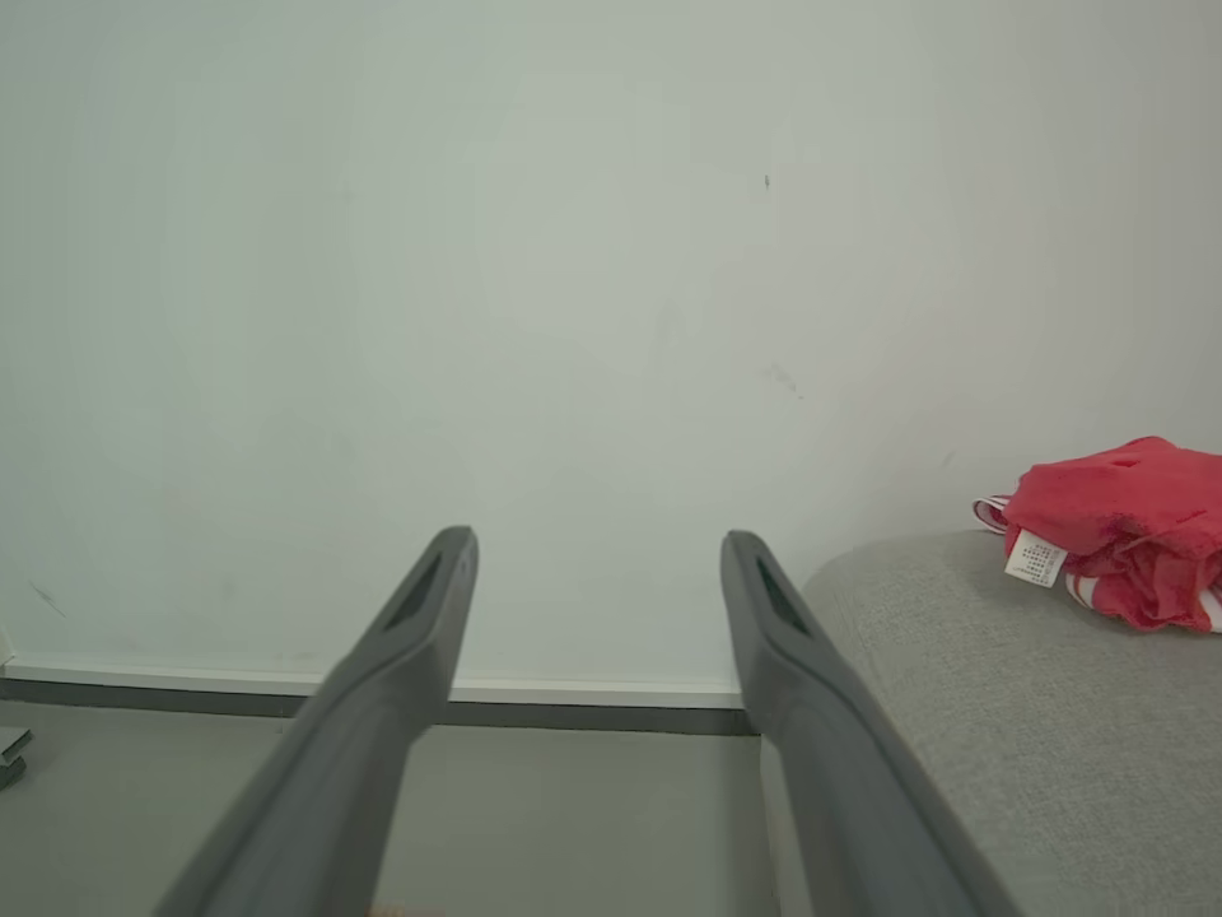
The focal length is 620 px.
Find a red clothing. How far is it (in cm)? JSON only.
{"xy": [1171, 520], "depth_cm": 30.0}
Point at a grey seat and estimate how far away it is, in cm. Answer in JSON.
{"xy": [1176, 772], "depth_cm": 25.5}
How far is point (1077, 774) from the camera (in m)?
0.27
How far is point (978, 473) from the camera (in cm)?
59.0
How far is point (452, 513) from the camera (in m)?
0.67
